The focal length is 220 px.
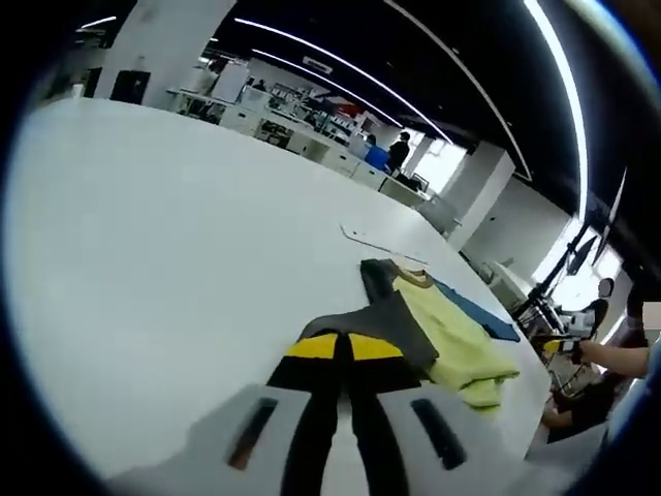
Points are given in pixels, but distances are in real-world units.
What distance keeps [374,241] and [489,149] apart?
4753mm

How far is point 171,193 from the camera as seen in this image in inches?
10.20

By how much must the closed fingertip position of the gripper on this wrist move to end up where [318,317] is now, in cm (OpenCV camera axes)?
(-2.2, 3.2, 10.6)

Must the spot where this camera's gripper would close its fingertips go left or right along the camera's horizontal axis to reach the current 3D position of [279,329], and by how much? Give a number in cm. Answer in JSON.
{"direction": "left", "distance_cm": 5.8}

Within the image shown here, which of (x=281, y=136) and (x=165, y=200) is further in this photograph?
(x=281, y=136)

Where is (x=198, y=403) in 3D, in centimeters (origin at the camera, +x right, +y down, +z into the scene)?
(-10.2, 11.5, 9.8)

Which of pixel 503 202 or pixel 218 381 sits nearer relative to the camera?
pixel 218 381

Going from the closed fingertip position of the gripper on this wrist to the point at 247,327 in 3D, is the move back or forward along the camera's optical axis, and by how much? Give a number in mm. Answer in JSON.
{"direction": "forward", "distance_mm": 55}

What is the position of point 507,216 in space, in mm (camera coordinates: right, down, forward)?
(3909, -618, 3986)

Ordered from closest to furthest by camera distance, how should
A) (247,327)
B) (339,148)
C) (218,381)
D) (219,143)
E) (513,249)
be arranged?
(218,381) < (247,327) < (219,143) < (339,148) < (513,249)

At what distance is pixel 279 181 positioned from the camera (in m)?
0.525

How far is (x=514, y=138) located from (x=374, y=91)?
4.256 meters

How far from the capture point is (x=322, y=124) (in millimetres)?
5089

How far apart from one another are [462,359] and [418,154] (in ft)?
22.451

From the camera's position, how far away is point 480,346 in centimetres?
28.4

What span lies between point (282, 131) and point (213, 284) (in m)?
4.823

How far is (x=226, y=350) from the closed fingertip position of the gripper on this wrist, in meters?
0.105

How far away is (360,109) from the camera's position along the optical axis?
6.140m

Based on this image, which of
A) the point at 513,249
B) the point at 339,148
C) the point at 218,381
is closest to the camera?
the point at 218,381

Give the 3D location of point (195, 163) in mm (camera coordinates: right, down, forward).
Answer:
(-317, -172, 374)

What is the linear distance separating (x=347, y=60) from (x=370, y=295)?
5124 millimetres

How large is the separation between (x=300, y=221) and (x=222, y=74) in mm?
2074

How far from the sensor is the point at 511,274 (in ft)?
6.794

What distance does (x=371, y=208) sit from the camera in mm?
749

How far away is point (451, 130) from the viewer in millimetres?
4585

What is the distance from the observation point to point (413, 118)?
5.746 m

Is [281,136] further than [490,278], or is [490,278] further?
[281,136]
